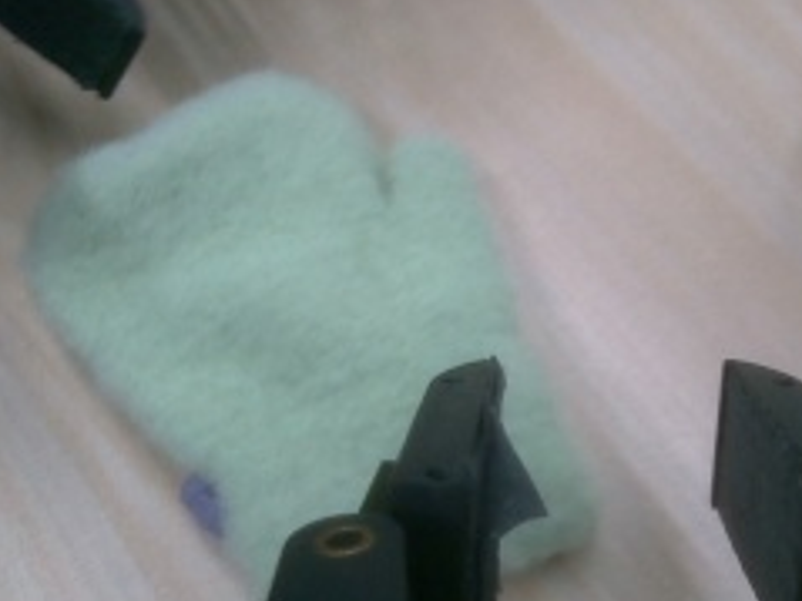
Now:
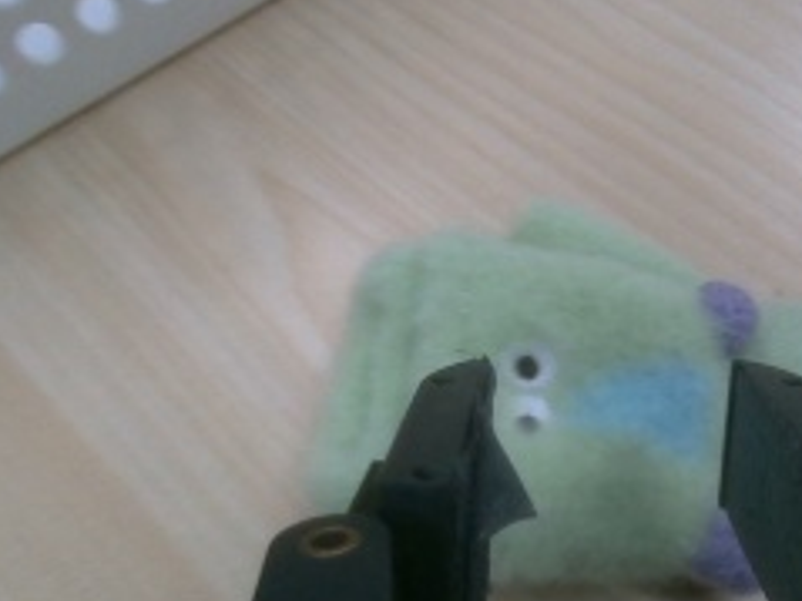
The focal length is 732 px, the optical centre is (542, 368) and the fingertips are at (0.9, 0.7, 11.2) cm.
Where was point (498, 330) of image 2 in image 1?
out of view
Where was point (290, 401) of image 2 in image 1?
[799, 84]
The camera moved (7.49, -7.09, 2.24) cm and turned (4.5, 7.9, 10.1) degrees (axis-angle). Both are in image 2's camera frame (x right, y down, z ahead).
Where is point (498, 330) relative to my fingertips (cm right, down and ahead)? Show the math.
Same point in image 1: out of view, so can't triangulate
Depth: about 13.7 cm
Right of the camera = (x - centre x) * depth / focal length = (498 - 542) * 13.7 / 732 = -0.8 cm
Down from the camera = (y - centre y) * depth / focal length = (330 - 368) * 13.7 / 732 = -0.7 cm
From the fingertips = (right, down, depth) - fingertips = (-0.8, -0.7, 13.7) - (0.9, 0.7, 11.2) = (-1.7, -1.4, 2.5) cm
If I closed now, would that point be between the fingertips? no
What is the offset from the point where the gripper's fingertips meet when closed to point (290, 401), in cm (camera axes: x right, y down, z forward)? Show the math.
Same point in image 1: (799, 84)
Lens distortion: small
With the camera's turn undone = (799, 84) rotated by (-4.5, -7.9, -10.1) degrees = (640, 127)
Disparity in x = 640 - 290 = 350 px
Pixels from centre = 640 - 542 = 98 px
Depth = (focal length * move right - pixels from centre * move ahead) / disparity = (732 * 7.49 - 98 * 2.24) / 350 = (5482.68 - 219.52) / 350 = 5263.16 / 350 = 15.0 cm
Right of the camera = (x - centre x) * depth / focal length = (290 - 542) * 15.0 / 732 = -5.2 cm
Down from the camera = (y - centre y) * depth / focal length = (401 - 368) * 15.0 / 732 = 0.7 cm
From the fingertips = (right, down, depth) - fingertips = (-5.2, 0.7, 15.0) - (0.9, 0.7, 11.2) = (-6.1, 0.0, 3.8) cm
If I closed now, would that point be between the fingertips? no
